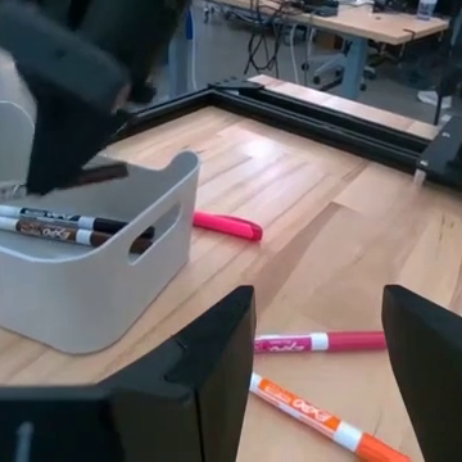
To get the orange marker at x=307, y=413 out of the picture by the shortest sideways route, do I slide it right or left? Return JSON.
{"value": "right"}
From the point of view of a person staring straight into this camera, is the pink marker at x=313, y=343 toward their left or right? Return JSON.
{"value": "left"}
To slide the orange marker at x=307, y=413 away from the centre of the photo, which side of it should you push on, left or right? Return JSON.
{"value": "left"}
